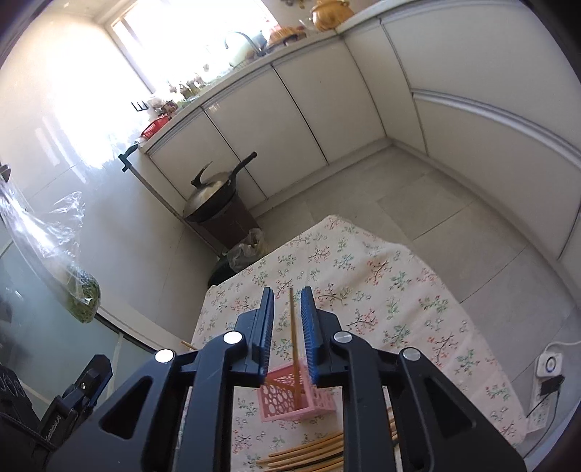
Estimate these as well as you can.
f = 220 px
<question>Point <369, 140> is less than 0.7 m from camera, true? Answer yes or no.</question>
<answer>no</answer>
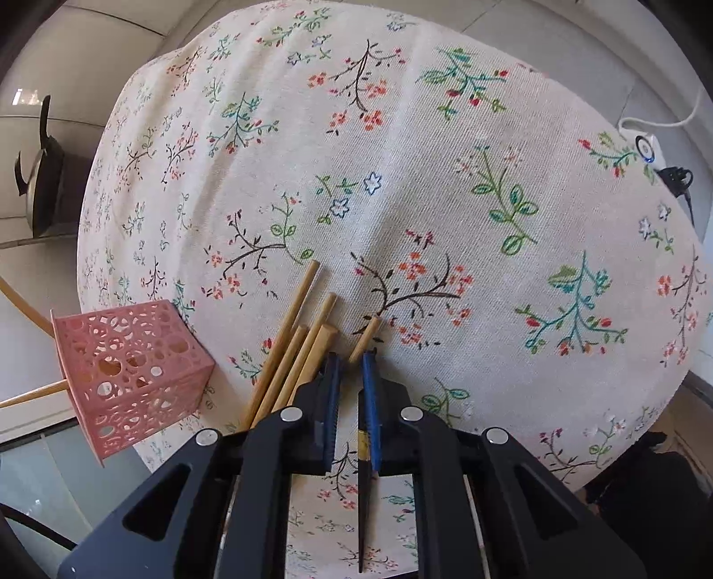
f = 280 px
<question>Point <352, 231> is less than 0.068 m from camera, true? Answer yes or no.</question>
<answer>no</answer>
